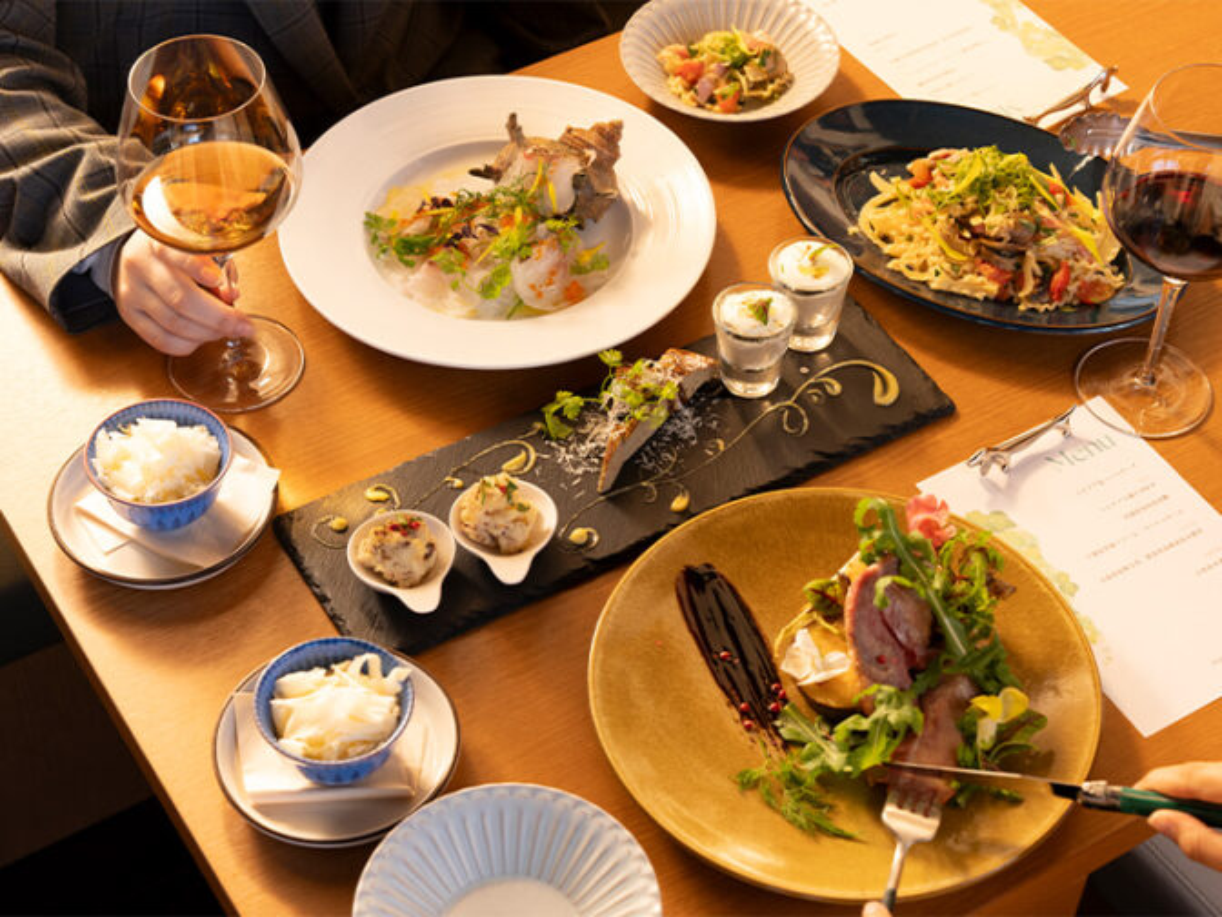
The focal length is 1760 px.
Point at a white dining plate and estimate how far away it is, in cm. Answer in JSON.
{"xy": [462, 142], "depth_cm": 119.8}
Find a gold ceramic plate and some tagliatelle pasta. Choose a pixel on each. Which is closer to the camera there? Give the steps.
Gold ceramic plate: at (713, 746), depth ≈ 89.9 cm
Tagliatelle pasta: at (993, 230), depth ≈ 108.7 cm
Comparison: 89.9 < 108.7
Closer to the camera: gold ceramic plate
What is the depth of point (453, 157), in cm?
119.5
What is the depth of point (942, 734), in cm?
87.7
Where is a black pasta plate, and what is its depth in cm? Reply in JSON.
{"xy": [908, 137], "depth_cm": 118.8}
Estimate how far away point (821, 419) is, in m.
1.048
